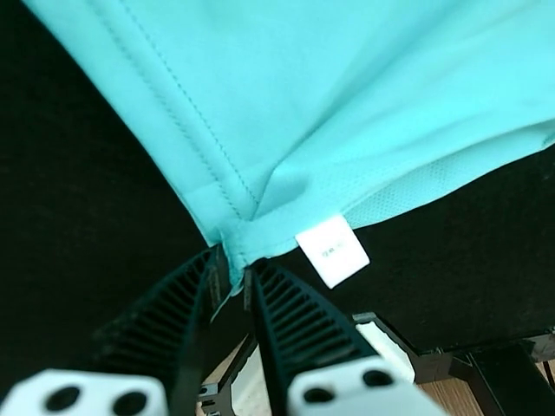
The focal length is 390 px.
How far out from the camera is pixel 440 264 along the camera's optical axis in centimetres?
18.7

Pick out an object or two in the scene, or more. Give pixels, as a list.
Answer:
- white tag (331, 251)

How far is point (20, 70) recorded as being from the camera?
0.415ft

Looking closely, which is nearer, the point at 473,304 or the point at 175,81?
the point at 175,81

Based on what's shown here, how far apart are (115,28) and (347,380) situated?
11.5cm

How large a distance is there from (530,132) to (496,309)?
0.105m

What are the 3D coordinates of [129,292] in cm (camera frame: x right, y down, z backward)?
(-6.4, 4.2, -18.3)

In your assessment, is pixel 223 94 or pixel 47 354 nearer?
pixel 223 94

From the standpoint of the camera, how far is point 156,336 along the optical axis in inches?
3.55

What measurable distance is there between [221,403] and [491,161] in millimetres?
181

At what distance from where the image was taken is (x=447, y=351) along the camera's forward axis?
8.89 inches

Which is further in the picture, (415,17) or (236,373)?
(236,373)

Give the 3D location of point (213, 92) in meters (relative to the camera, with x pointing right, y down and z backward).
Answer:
(-0.018, -0.037, -0.134)

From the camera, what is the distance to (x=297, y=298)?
0.105 m

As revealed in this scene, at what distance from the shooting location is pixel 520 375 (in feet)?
0.756

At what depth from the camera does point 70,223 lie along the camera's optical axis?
6.28 inches

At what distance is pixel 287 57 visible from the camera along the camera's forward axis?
0.133m
